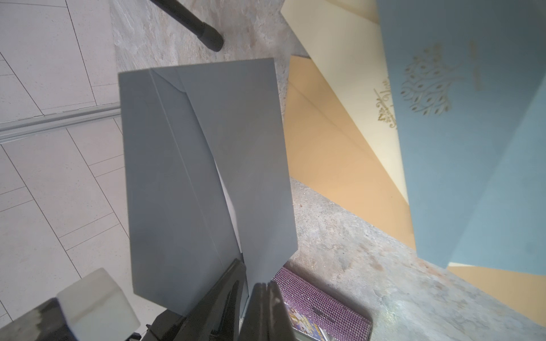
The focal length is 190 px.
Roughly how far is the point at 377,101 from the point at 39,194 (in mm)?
787

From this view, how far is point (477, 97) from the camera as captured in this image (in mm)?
100

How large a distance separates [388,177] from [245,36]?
0.591 feet

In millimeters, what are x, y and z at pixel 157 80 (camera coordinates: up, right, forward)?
(53, -61, 109)

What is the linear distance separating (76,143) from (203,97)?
0.69 meters

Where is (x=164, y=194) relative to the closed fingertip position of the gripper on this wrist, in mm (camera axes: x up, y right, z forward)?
(42, -65, 28)

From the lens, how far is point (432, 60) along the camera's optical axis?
0.344ft

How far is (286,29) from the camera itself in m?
0.16

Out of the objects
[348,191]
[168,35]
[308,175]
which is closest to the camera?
[348,191]

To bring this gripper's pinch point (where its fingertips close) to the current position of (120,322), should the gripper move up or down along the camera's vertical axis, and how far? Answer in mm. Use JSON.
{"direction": "down", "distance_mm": 23}

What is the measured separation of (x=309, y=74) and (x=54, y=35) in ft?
1.80

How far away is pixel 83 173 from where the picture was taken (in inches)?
22.37

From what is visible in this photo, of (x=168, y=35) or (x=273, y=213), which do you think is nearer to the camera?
(x=273, y=213)

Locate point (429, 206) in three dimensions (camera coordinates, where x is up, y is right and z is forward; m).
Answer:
(-0.017, 0.118, 0.136)

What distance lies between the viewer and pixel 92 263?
1.760ft

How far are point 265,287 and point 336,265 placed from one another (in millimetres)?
179

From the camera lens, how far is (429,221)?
0.14 metres

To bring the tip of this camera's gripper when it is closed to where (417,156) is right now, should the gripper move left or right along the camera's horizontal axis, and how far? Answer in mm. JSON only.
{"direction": "right", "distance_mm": 103}

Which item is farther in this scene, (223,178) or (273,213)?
(273,213)

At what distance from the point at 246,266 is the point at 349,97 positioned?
17.4 cm

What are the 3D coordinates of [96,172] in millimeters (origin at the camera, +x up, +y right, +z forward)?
(23, -513, 585)

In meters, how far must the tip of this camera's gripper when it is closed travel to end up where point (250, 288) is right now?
0.13

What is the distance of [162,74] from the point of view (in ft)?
0.36

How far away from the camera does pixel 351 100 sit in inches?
5.72

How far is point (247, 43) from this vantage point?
0.631ft

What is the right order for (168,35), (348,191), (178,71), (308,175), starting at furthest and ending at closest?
1. (168,35)
2. (308,175)
3. (348,191)
4. (178,71)

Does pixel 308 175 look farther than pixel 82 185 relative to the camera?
No
